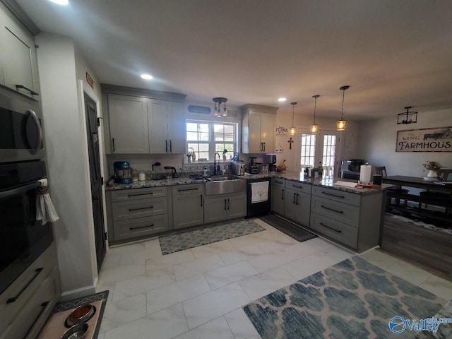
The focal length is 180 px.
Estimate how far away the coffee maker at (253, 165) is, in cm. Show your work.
Endpoints: (252, 156), (253, 173)
Real span ≈ 38.8 cm
Span in pixels = √((253 - 252)² + (173 - 156)²) = 17 px
Distance from the camera = focal length × real span / span in pixels = 180 × 38.8 / 17 = 410.8 cm
